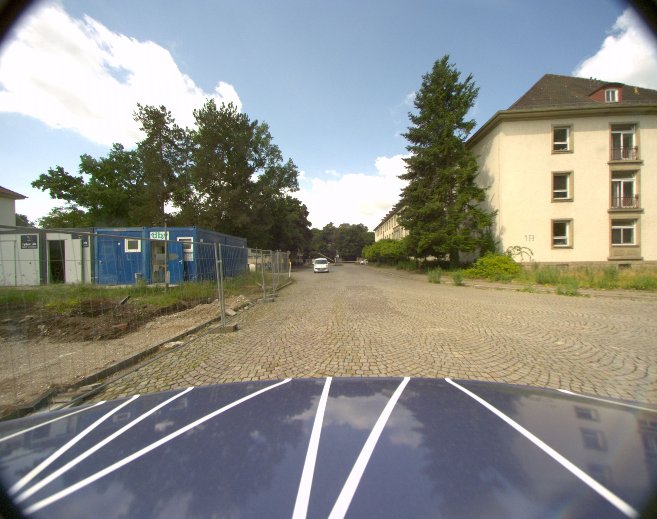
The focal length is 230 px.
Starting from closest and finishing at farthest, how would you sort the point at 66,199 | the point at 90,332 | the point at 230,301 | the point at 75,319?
the point at 90,332
the point at 75,319
the point at 230,301
the point at 66,199

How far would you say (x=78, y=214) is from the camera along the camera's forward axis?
45233 millimetres

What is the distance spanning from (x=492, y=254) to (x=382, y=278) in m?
7.98

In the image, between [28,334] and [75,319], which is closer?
[28,334]

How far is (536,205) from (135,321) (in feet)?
78.7

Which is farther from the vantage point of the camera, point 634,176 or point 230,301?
point 634,176

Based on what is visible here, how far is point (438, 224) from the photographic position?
17066 mm

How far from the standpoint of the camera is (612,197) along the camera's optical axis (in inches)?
730

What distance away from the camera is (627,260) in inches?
664

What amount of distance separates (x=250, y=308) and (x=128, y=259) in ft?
23.7

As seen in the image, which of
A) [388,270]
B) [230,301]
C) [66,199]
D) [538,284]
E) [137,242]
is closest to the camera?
[230,301]

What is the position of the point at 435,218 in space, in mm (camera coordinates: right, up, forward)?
(9803, 4014, 21391)

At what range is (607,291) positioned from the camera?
32.7 ft

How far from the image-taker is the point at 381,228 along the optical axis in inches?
2797

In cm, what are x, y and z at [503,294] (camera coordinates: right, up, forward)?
(757, -142, 1004)

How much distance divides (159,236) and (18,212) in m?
33.4

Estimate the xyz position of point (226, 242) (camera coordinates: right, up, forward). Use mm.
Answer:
(-6052, 1122, 13572)

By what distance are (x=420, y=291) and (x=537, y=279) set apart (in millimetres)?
6651

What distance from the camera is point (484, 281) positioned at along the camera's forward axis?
46.7 feet

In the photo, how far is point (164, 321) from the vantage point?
668 centimetres

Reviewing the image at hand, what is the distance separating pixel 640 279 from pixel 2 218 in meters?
52.2

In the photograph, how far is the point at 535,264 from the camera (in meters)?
14.1

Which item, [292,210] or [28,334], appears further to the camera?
[292,210]
